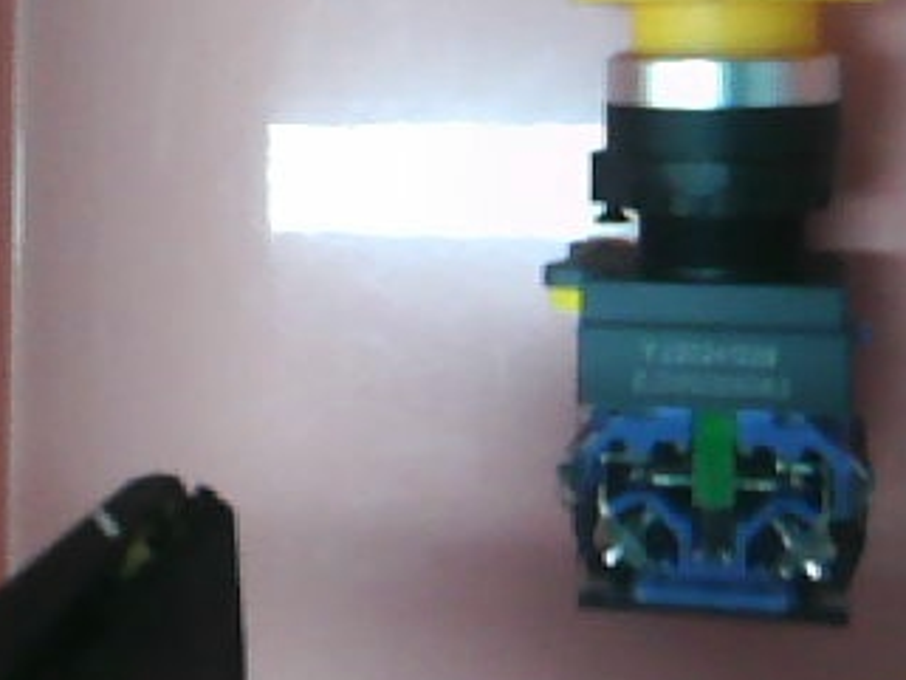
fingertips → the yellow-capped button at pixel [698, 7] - 0.068 m
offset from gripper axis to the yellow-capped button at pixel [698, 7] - right: 0.009 m, up: 0.034 m
